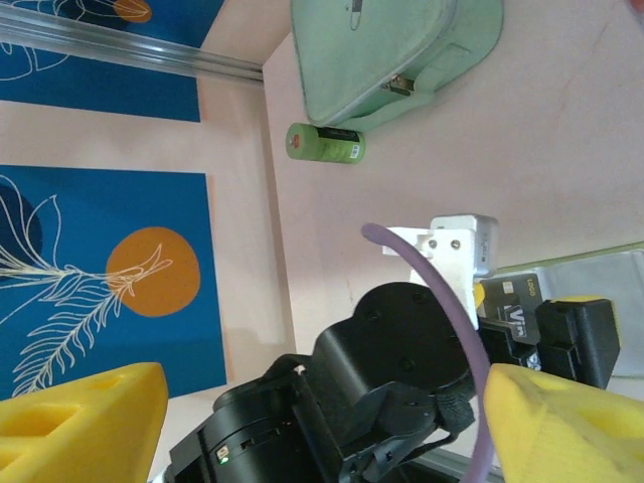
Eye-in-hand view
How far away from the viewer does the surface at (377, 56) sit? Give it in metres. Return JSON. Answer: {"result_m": 0.427}
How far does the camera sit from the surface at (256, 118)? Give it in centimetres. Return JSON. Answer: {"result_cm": 88.5}
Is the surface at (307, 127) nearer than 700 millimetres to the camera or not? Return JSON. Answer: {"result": true}
